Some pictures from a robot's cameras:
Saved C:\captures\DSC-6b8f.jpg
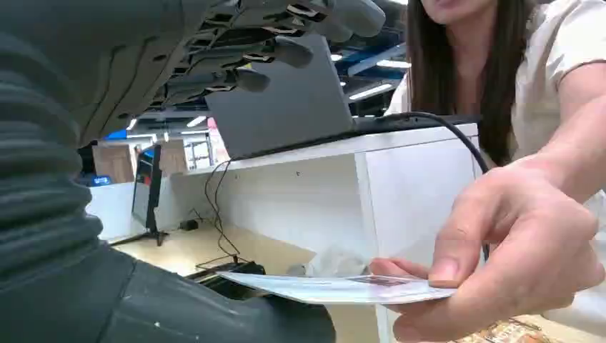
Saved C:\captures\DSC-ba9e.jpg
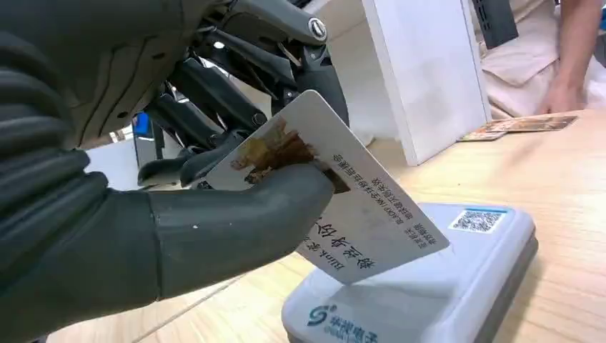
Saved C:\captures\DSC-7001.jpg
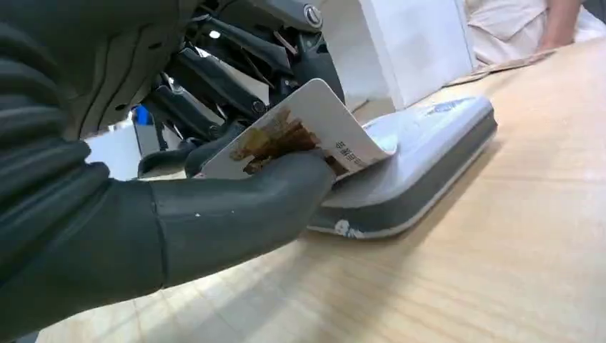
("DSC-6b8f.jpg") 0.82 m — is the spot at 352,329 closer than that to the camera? yep
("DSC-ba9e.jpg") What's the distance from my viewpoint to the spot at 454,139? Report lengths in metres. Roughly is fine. The depth is 0.42 m.
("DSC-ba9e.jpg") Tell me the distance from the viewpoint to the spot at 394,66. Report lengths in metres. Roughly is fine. Roughly 0.36 m.
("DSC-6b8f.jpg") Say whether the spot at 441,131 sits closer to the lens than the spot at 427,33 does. yep
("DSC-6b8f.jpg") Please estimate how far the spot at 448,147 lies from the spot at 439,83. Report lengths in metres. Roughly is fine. The distance is about 0.29 m.
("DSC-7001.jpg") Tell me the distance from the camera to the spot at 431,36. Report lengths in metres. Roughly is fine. The spot at 431,36 sits about 0.42 m away.
